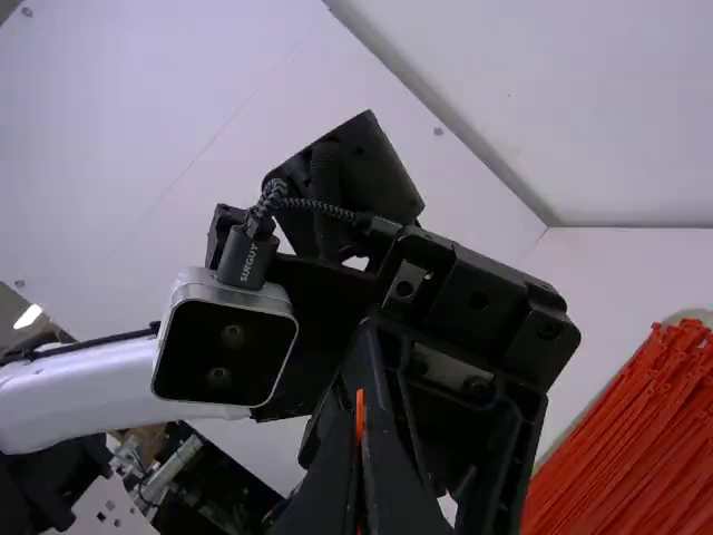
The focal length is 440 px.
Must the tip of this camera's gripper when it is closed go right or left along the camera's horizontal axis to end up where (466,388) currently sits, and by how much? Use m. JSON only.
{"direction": "right", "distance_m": 0.034}

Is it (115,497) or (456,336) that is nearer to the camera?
(456,336)

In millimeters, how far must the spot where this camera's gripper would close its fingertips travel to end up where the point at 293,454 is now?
866

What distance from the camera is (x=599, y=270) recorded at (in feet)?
2.177

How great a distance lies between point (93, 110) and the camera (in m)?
0.769

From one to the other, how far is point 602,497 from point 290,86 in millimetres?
771

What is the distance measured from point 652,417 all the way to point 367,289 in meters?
0.400

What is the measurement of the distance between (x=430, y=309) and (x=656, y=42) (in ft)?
1.483

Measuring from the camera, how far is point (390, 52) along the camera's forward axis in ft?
2.755

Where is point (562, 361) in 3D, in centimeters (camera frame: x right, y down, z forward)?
(6.7, 2.9, 14.3)

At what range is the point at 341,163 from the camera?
0.679 feet

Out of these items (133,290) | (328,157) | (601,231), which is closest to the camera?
(328,157)

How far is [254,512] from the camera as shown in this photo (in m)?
1.844

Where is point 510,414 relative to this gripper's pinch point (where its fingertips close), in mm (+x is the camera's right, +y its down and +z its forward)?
(46, 9, 39)

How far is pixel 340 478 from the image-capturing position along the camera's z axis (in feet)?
0.211

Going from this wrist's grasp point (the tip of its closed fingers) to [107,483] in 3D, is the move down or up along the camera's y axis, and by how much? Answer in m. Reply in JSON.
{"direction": "down", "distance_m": 0.142}

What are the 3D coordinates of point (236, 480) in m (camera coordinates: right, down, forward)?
(-0.521, 0.895, 1.865)

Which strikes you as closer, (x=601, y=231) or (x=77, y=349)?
(x=77, y=349)

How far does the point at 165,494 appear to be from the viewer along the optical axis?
1.972 m

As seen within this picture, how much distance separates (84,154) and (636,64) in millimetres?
847

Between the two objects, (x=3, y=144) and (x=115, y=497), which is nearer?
(x=115, y=497)

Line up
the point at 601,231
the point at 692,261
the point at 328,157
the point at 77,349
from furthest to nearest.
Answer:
the point at 601,231 → the point at 692,261 → the point at 77,349 → the point at 328,157

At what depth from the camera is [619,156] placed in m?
0.599

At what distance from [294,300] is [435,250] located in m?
0.054

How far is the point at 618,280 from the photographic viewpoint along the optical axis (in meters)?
0.612

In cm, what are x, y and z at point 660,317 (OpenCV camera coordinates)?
(35.5, 5.2, 50.8)

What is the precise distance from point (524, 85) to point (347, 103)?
12.97 inches
